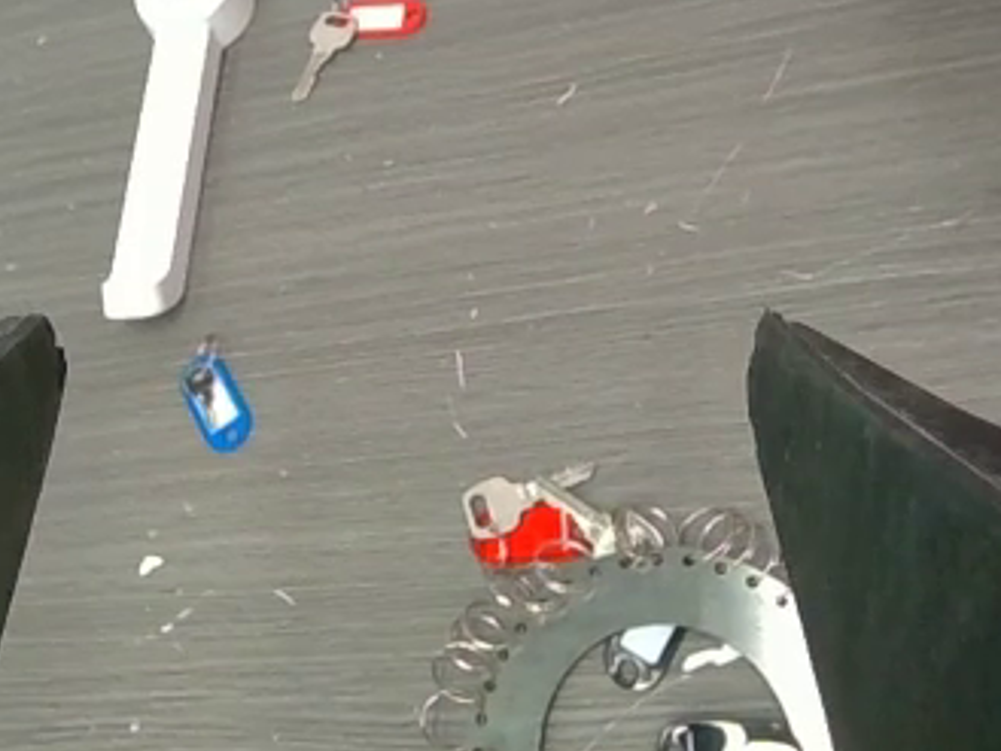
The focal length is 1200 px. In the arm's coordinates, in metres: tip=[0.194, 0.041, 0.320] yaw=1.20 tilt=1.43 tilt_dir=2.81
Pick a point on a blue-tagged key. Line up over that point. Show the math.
Blue-tagged key: pixel (211, 396)
Spot straight below the gripper: (712, 711)
Gap right in the picture ≈ -0.198 m
Gap up in the picture ≈ 0.139 m
Picture right, in the arm's axes = (cos(yaw), sin(yaw)) = (cos(1.20), sin(1.20)) = (0.362, 0.932)
Picture up, in the arm's axes = (-sin(yaw), cos(yaw)) = (-0.932, 0.362)
Move = gap right × picture right + gap up × picture up = -0.198 × (0.362, 0.932) + 0.139 × (-0.932, 0.362) = (-0.201, -0.134) m
New position = tip + move = (0.194, 0.041) + (-0.201, -0.134) = (-0.007, -0.093) m
Length of the move = √((-0.201)² + (-0.134)²) = 0.242 m
Lined up before moving (within 0.02 m)? 0.242 ≥ 0.02, so no
